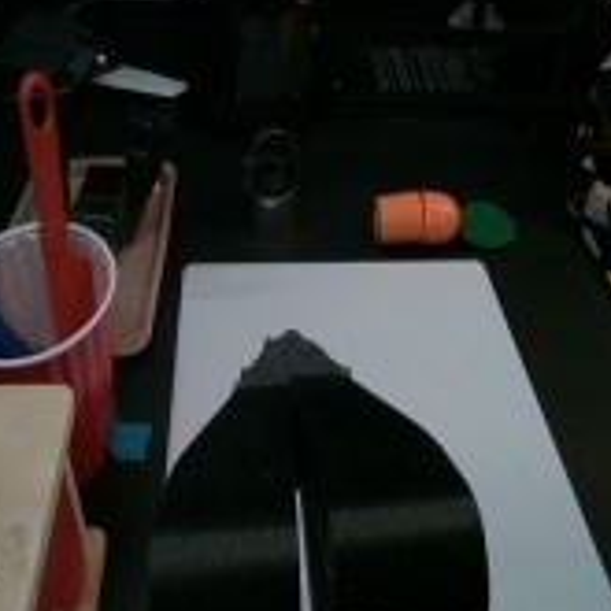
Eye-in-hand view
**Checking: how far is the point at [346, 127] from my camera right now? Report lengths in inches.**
26 inches

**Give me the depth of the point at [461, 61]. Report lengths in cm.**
79 centimetres

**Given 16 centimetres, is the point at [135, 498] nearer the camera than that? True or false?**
false

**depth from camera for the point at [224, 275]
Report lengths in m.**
0.49 metres

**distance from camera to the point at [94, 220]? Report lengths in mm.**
455 millimetres

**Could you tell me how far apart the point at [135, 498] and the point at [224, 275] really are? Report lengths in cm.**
17 centimetres

